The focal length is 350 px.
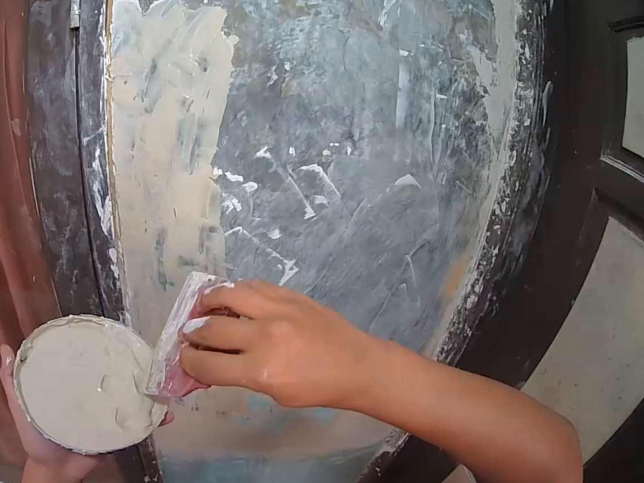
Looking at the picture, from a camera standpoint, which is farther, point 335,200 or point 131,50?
point 335,200

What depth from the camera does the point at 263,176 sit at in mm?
407

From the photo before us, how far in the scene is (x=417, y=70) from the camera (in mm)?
405

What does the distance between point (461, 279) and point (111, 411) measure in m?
0.57

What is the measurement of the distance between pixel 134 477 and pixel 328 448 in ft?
1.63

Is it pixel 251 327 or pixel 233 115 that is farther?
pixel 233 115

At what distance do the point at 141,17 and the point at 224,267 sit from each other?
331 mm

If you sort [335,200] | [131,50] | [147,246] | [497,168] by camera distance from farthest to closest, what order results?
[497,168]
[335,200]
[147,246]
[131,50]

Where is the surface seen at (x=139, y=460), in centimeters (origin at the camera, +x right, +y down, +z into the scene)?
(-38.7, 50.8, 59.2)

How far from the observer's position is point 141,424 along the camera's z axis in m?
0.24

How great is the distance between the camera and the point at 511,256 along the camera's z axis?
53.4 cm

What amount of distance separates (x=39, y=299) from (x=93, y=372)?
0.57 meters

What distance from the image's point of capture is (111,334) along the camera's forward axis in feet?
0.96

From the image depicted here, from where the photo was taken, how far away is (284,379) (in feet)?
0.64

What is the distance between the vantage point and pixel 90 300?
407mm

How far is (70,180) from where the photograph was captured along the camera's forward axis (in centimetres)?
33.4

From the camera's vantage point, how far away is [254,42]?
337mm

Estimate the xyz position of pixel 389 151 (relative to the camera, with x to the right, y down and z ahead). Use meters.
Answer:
(0.094, -0.117, 0.443)

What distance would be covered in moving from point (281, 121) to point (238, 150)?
0.06 metres

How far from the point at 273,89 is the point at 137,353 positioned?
32.5cm

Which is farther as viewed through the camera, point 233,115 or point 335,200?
point 335,200

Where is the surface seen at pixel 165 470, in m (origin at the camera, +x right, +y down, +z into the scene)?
(-0.336, 0.543, 0.620)

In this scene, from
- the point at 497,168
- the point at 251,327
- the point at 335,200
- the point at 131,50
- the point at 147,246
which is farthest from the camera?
the point at 497,168
